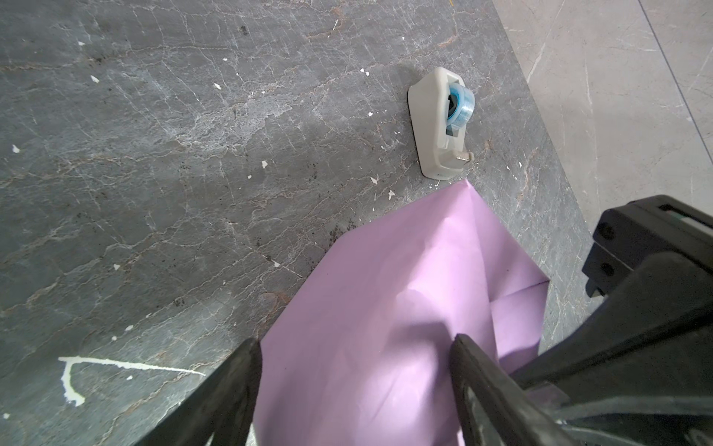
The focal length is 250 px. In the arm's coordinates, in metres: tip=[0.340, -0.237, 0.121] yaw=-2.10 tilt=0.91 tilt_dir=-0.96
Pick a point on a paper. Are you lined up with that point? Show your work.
Paper: at (429, 274)
Going straight down, the gripper lands at: (354, 355)
Offset right in the picture ≈ 0.023 m
Offset up in the picture ≈ 0.028 m
Picture right, in the arm's axes = (cos(yaw), sin(yaw)) = (cos(-2.10), sin(-2.10)) = (-0.505, -0.863)
Picture up, in the arm's axes = (-sin(yaw), cos(yaw)) = (0.863, -0.505)
Move = offset right × picture right + offset up × picture up = 0.023 × (-0.505, -0.863) + 0.028 × (0.863, -0.505) = (0.013, -0.034) m
Goal = tip + move = (0.340, -0.237) + (0.013, -0.034) = (0.353, -0.271) m
Length of the move = √(0.013² + (-0.034)²) = 0.036 m
Lined up (within 0.02 m)? 0.036 ≥ 0.02, so no
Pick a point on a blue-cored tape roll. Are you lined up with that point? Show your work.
Blue-cored tape roll: at (461, 99)
Going straight down, the gripper lands at: (354, 355)
Offset right in the picture ≈ 0.164 m
Offset up in the picture ≈ 0.220 m
Picture right, in the arm's axes = (cos(yaw), sin(yaw)) = (cos(-2.10), sin(-2.10)) = (-0.505, -0.863)
Picture up, in the arm's axes = (-sin(yaw), cos(yaw)) = (0.863, -0.505)
Move = offset right × picture right + offset up × picture up = 0.164 × (-0.505, -0.863) + 0.220 × (0.863, -0.505) = (0.107, -0.253) m
Goal = tip + move = (0.340, -0.237) + (0.107, -0.253) = (0.447, -0.490) m
Length of the move = √(0.107² + (-0.253)²) = 0.275 m
Lined up (within 0.02 m)? 0.275 ≥ 0.02, so no
